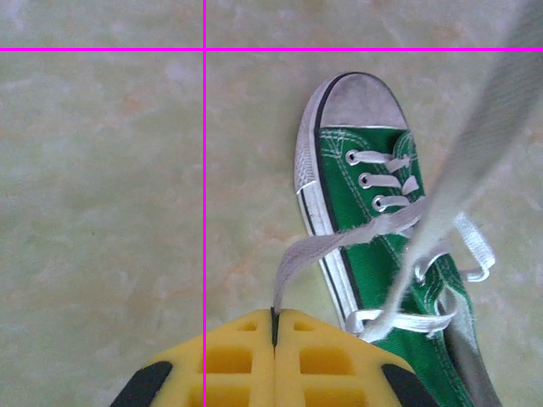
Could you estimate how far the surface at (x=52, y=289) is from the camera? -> Around 16.2 centimeters.
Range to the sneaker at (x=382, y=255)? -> Around 19.6 centimeters.
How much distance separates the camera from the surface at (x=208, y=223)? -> Around 20.2 centimeters.
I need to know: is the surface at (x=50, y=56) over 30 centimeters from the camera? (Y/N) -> N.
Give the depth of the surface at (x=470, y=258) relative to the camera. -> Around 27.2 centimeters.
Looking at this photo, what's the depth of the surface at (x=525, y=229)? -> Around 31.0 centimeters.
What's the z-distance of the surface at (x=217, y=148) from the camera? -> Around 22.0 centimeters.
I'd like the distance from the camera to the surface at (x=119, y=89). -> Around 20.9 centimeters.
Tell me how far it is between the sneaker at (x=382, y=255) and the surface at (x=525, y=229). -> Around 20.7 centimeters.
